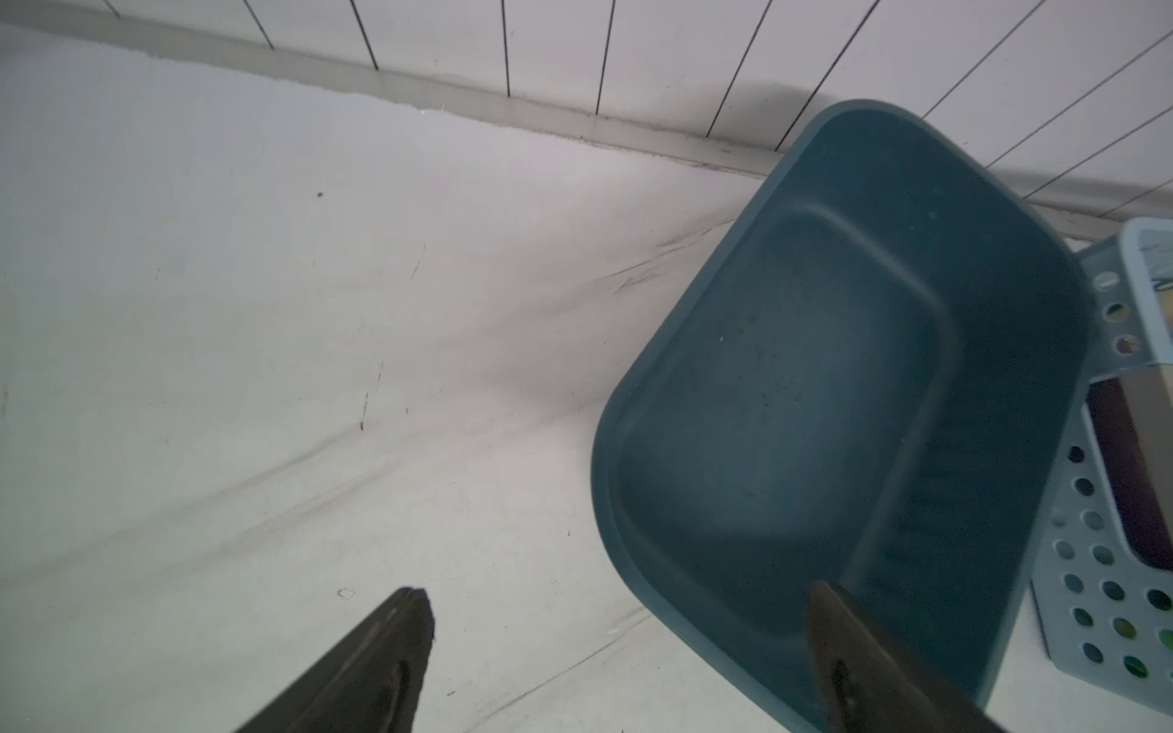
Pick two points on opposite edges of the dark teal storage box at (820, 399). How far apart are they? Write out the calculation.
Actual size ≈ 16.4 cm
Opposite edges: (681, 299), (1029, 550)
Apparent size = √((1029 − 681)² + (550 − 299)²) = 429 px
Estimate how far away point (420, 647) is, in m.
0.09
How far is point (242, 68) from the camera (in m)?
0.22
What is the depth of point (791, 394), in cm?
22.4
